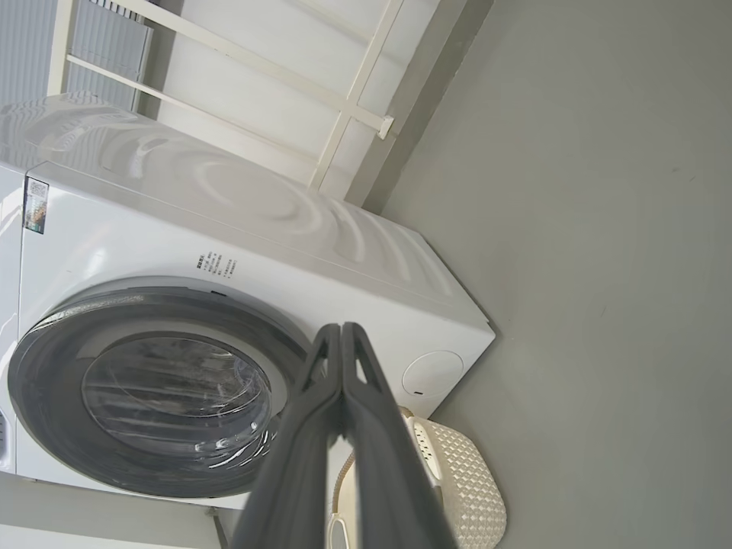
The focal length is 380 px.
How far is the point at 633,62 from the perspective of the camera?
1.826 ft

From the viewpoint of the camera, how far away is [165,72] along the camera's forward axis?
99.3 centimetres

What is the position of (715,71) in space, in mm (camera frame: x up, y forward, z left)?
(235, 448, -404)

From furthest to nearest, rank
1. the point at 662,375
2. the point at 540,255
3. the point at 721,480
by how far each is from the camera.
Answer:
the point at 540,255 → the point at 662,375 → the point at 721,480

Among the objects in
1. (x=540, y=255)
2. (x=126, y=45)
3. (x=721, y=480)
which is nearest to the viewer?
(x=721, y=480)

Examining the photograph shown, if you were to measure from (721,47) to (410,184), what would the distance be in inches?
30.03

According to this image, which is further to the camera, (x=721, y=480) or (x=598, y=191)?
(x=598, y=191)

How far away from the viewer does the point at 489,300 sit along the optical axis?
681mm

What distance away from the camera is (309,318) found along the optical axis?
507 mm

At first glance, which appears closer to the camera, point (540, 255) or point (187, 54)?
point (540, 255)

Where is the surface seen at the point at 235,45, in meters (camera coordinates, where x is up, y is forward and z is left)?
(0.628, 0.974, 0.355)

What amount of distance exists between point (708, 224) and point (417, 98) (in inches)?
33.83

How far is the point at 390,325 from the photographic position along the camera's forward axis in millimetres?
550

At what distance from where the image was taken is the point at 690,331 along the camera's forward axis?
0.404m

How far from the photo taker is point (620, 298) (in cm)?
48.1

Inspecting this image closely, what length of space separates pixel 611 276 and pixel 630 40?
0.366 m

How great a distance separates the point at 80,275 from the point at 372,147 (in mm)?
1010

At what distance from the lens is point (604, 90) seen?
1.938 ft

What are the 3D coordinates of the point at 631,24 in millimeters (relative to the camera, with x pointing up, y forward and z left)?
(375, 576, -397)

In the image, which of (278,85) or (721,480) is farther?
(278,85)

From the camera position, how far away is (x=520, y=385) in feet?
1.891

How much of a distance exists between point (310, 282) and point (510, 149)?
20.41 inches

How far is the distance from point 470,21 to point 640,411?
1044 millimetres
